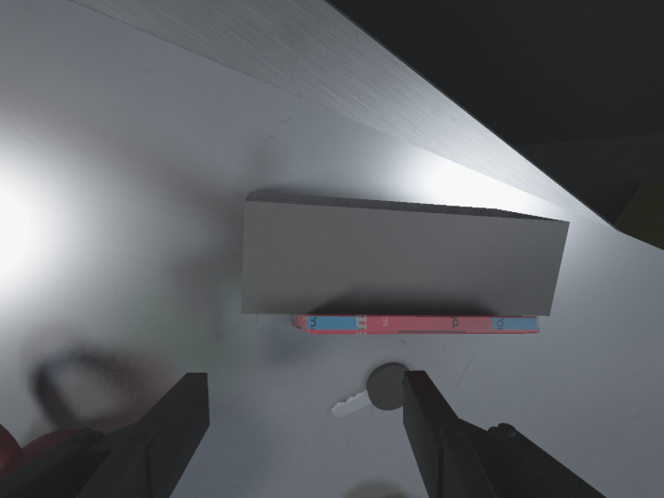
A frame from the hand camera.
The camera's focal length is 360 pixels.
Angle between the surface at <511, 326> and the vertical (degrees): 68°
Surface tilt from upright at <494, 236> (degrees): 90°
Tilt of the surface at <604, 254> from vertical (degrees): 90°
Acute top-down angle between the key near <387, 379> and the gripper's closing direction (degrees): 40°
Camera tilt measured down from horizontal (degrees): 74°
